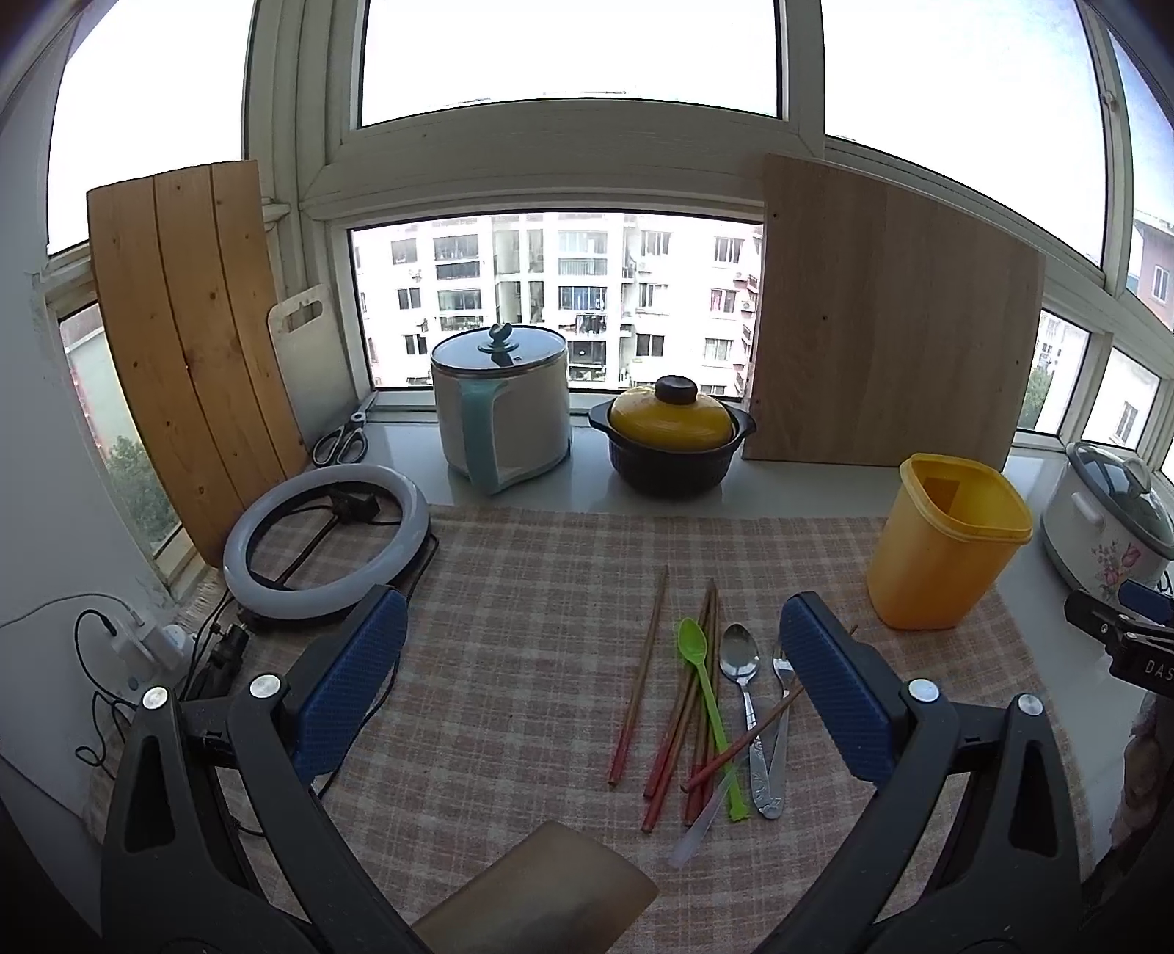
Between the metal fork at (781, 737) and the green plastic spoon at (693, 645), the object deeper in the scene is the green plastic spoon.
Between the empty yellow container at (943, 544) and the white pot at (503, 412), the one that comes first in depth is the empty yellow container.
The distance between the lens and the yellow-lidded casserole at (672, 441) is 47.9 centimetres.
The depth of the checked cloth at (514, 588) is 40.3 centimetres.
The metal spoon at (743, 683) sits 31.2 centimetres from the camera.
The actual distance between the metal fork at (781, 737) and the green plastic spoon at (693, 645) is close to 10.7 centimetres.
